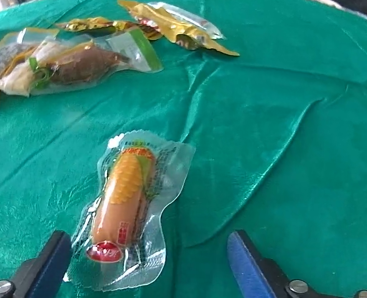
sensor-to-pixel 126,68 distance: 8.7 inches
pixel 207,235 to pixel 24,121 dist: 6.6 inches
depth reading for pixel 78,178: 5.7 inches
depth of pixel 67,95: 8.0 inches
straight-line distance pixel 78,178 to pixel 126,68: 4.7 inches
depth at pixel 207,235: 4.8 inches
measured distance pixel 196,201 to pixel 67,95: 5.7 inches
